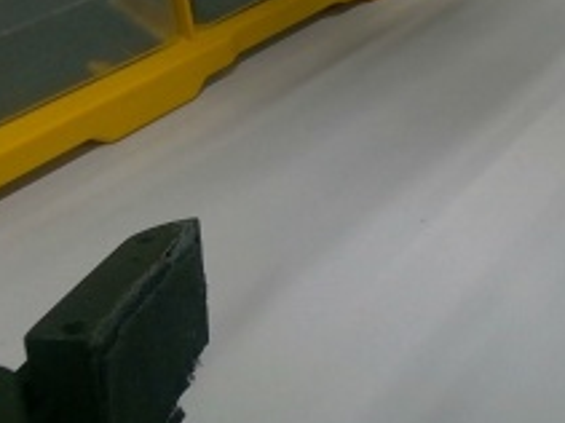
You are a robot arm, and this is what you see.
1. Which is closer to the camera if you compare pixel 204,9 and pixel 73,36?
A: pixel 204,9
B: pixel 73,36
B: pixel 73,36
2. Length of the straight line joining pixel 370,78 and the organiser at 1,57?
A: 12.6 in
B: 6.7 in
B: 6.7 in
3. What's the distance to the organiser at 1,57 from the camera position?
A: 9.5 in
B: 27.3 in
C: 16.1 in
A: 9.5 in
